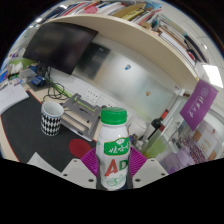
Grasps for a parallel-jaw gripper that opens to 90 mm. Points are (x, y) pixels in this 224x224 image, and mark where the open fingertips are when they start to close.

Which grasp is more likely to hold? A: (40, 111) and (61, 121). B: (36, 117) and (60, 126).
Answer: A

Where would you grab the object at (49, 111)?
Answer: [[40, 112], [63, 117]]

